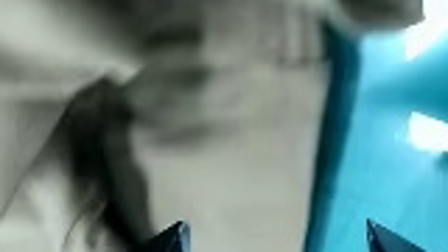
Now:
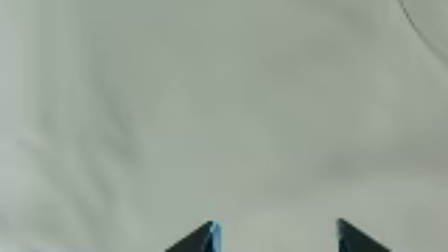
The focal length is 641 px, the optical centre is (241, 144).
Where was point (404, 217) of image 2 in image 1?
out of view
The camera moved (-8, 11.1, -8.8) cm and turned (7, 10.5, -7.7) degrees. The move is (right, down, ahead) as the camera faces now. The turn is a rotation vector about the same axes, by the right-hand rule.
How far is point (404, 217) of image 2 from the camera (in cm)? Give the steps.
Match in image 1: out of view, so can't triangulate
Depth ~ 31.8 cm
